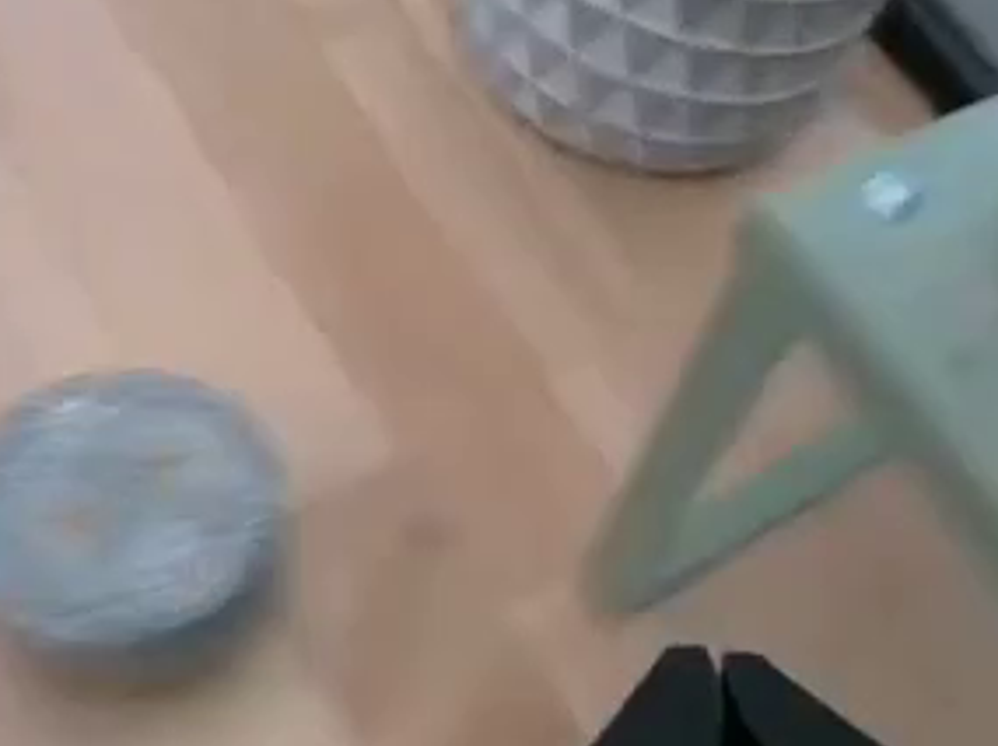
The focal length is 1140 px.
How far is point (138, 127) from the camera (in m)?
0.31
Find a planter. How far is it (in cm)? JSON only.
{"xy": [667, 1], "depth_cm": 29.6}
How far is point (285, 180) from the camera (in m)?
0.32
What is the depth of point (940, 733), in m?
0.30
